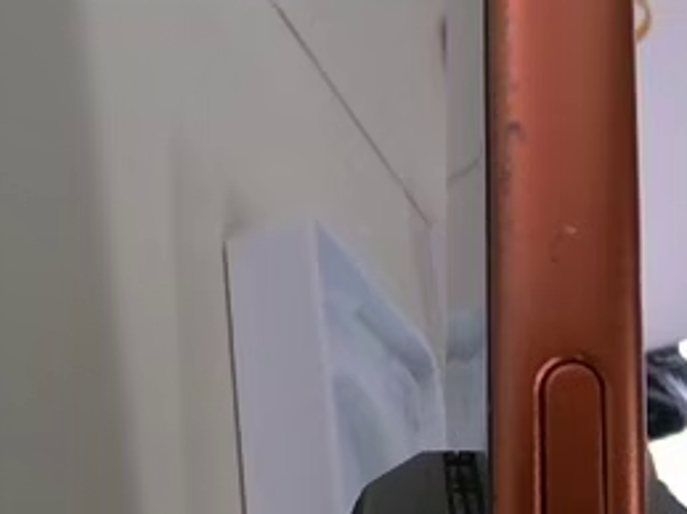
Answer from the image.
**Question:** Determine whether the spot at (157, 229) is positioned farther from the camera than the spot at (574, 372).
**Answer:** Yep

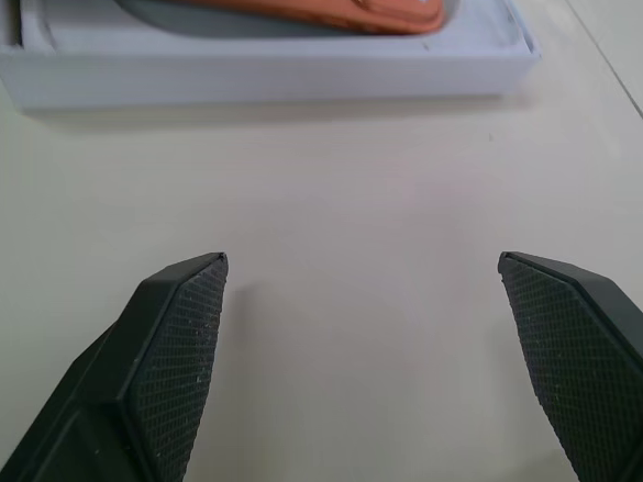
**Question:** Determine whether the spot at (169, 361) is positioned farther from the camera than the spot at (283, 299).
**Answer:** Nope

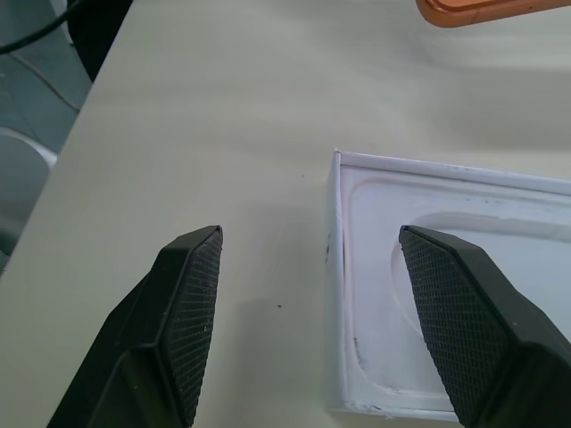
**Question:** Determine whether the spot at (168, 266) is positioned farther from the camera than the spot at (368, 198).
**Answer:** Nope

